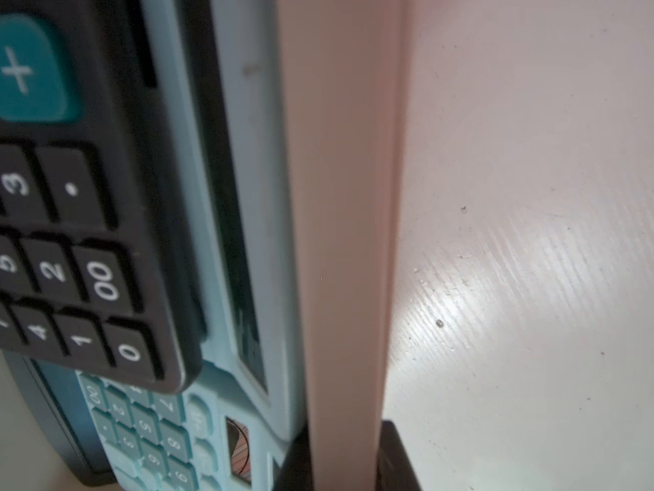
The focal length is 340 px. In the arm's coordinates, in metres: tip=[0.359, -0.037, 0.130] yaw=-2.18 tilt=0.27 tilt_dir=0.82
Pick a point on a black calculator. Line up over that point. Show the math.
Black calculator: at (37, 236)
Spot straight below the gripper: (354, 441)
Error right in the picture ~ -0.078 m
Error up in the picture ~ 0.053 m
Picture right, in the arm's axes = (cos(yaw), sin(yaw)) = (cos(-2.18), sin(-2.18)) = (-0.572, -0.820)
Picture up, in the arm's axes = (-sin(yaw), cos(yaw)) = (0.820, -0.572)
Move = error right * picture right + error up * picture up = -0.078 * (-0.572, -0.820) + 0.053 * (0.820, -0.572) = (0.088, 0.034) m
New position = tip + move = (0.359, -0.037) + (0.088, 0.034) = (0.447, -0.003) m
Distance to move = sqrt(0.088**2 + 0.034**2) = 0.094 m
Lined up before the move (within 0.02 m)? 0.094 >= 0.02, so no
